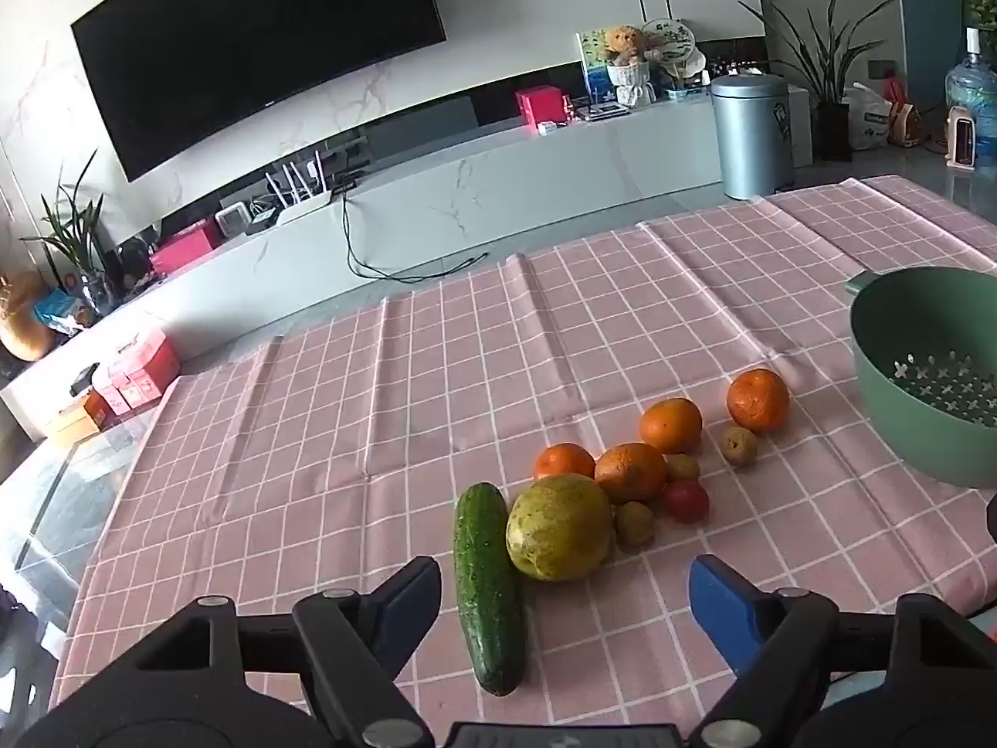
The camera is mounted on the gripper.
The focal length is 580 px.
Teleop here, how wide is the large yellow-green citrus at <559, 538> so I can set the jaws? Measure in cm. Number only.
6.1
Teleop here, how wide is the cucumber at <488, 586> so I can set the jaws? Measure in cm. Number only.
3.8
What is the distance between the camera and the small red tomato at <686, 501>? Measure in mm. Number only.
353
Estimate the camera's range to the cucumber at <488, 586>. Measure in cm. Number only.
31.8
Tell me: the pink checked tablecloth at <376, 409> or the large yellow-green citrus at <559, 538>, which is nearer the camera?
large yellow-green citrus
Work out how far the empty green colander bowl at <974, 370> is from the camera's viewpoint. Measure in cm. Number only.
39.1
